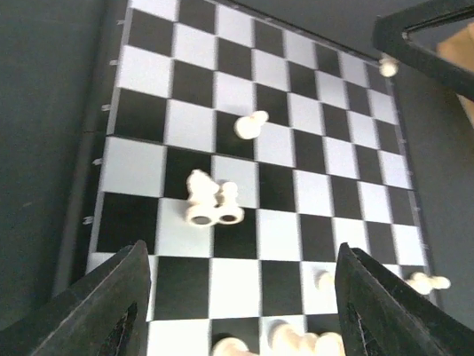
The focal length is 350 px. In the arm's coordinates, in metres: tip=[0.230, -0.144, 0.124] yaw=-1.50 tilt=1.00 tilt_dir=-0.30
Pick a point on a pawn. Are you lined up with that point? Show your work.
Pawn: pixel (247, 125)
Going straight down, the gripper lands at: (147, 286)
Offset right in the picture ~ 0.051 m
Offset up in the picture ~ 0.102 m
Picture right, in the arm's axes = (cos(yaw), sin(yaw)) = (cos(-1.50), sin(-1.50)) = (0.071, -0.997)
Picture up, in the arm's axes = (-sin(yaw), cos(yaw)) = (0.997, 0.071)
Move = offset right * picture right + offset up * picture up = 0.051 * (0.071, -0.997) + 0.102 * (0.997, 0.071) = (0.105, -0.044) m
Target = tip + move = (0.230, -0.144) + (0.105, -0.044) = (0.335, -0.188) m
Length of the move = sqrt(0.105**2 + (-0.044)**2) = 0.114 m
Lined up (within 0.02 m)? 0.114 >= 0.02, so no
